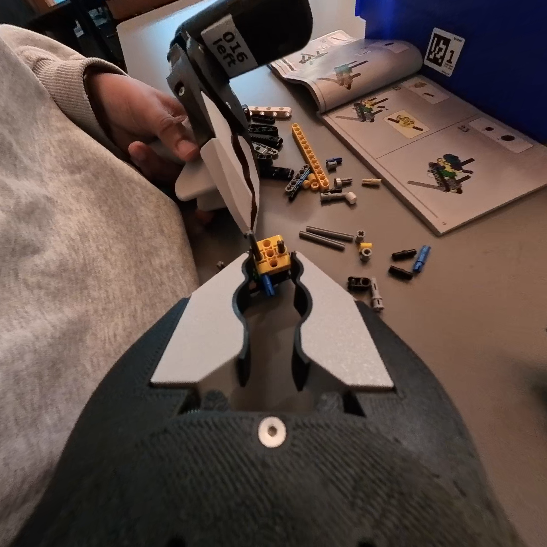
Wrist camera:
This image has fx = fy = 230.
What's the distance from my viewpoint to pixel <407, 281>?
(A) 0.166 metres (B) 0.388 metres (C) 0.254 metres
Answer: A
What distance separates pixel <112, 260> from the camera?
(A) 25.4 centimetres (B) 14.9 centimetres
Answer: B
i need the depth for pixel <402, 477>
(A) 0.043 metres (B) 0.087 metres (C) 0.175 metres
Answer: A
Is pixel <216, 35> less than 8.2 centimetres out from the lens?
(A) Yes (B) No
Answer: B
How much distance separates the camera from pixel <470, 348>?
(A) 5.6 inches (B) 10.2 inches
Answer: A
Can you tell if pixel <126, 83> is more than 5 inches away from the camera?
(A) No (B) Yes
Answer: B
